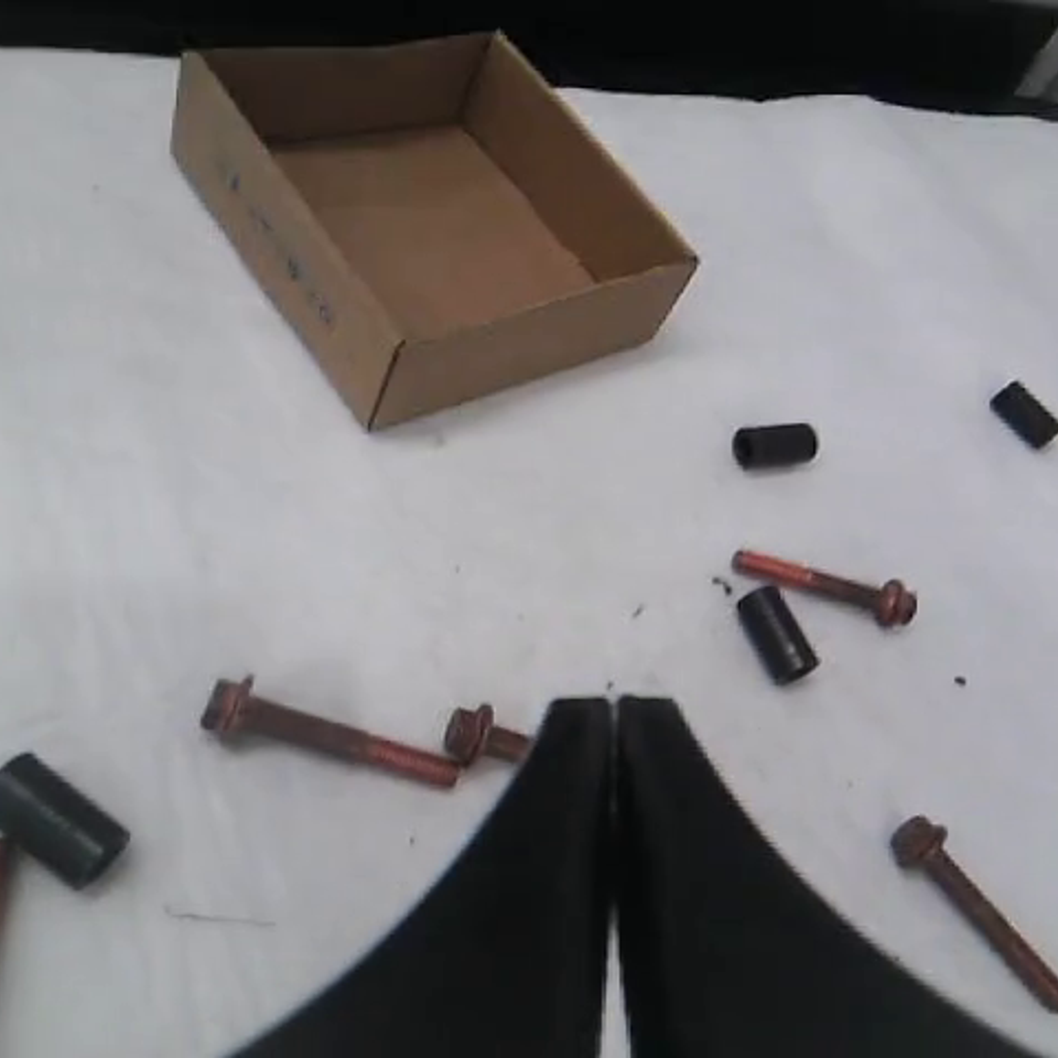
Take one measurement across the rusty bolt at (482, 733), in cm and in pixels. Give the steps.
True span ≈ 2.1 cm
Opposite edges: (443, 737), (513, 731)
Span in the image = √((513 - 443)² + (737 - 731)²) = 70 px
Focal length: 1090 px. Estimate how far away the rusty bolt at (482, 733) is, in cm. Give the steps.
Depth = focal length · true span / span in the image = 1090 · 2.1 / 70 = 32.7 cm
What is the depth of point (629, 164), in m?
0.557
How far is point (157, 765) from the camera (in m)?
0.291
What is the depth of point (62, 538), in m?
0.320
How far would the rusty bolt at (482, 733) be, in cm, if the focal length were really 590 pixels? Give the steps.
Depth = focal length · true span / span in the image = 590 · 2.1 / 70 = 17.7 cm
